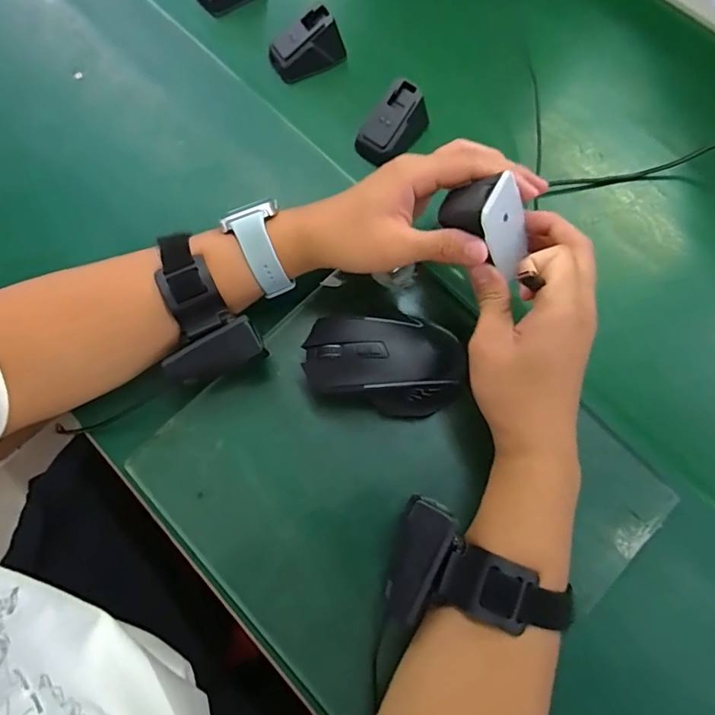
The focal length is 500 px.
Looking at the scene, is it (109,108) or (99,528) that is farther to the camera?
(99,528)

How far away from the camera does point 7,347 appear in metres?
0.35

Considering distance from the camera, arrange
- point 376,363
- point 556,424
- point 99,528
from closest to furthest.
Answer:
point 556,424 < point 376,363 < point 99,528

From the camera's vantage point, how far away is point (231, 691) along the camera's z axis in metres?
0.45

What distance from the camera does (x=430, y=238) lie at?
321 millimetres

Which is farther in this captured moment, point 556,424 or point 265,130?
point 265,130

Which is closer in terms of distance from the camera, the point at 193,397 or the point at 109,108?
the point at 193,397

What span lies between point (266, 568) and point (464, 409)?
7.08 inches

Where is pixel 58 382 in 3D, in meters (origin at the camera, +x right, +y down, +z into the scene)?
(-0.216, 0.018, 0.363)

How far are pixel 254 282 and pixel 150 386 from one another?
10.9cm

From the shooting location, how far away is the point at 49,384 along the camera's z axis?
1.185ft

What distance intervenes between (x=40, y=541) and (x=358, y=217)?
1.482 feet

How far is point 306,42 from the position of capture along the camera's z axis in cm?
45.6

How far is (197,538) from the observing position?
35.7 centimetres

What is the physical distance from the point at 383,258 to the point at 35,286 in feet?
0.78

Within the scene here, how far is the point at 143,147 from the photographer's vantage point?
45.0cm

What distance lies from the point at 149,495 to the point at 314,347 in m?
0.16

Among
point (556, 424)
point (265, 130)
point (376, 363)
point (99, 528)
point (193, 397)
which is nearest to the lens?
point (556, 424)

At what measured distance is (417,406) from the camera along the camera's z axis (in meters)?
0.37

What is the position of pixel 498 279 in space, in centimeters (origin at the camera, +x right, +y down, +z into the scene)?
(9.1, -5.0, 32.4)

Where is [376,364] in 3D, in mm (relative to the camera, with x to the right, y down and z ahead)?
(13, 5, 344)

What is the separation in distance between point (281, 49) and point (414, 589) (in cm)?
45.8

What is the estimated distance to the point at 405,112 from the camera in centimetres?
43.3
